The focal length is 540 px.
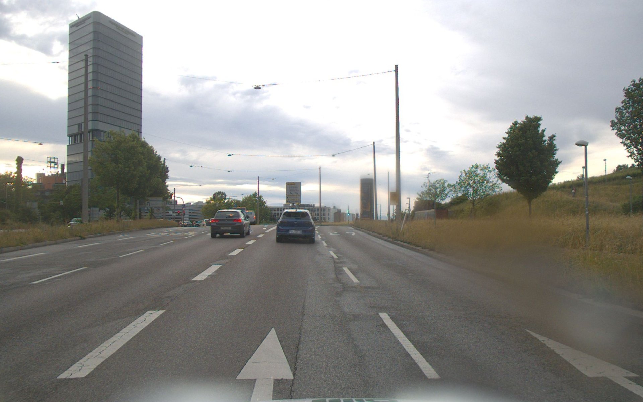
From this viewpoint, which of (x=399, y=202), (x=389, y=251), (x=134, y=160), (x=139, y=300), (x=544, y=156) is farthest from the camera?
(x=134, y=160)

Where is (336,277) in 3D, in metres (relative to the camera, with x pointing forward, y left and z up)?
(11.20, -0.20, -1.58)

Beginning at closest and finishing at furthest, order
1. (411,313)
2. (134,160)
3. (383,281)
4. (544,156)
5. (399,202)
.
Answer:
(411,313)
(383,281)
(544,156)
(399,202)
(134,160)

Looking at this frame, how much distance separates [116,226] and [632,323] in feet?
127

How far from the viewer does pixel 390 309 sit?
7716 mm

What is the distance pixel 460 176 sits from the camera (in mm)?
48439

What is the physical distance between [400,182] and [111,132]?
27.7m

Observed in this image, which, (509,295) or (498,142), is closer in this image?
(509,295)

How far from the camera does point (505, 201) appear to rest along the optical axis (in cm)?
7956

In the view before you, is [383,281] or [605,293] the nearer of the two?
[605,293]

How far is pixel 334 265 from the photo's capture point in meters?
13.8

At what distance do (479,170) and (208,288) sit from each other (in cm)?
4171

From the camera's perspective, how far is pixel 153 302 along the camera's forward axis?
323 inches

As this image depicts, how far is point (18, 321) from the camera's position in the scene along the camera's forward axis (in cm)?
707

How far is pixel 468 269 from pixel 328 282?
14.1ft

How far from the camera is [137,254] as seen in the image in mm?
17014

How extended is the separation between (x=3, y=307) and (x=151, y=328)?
3090mm

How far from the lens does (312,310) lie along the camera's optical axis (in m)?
7.68

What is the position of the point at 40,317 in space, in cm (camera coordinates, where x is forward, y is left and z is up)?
(724, 384, -153)

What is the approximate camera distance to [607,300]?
8192 mm

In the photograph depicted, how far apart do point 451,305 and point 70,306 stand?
567 cm

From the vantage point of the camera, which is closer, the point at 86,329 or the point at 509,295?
the point at 86,329

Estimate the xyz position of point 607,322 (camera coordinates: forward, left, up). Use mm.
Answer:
(7065, -3669, -1547)
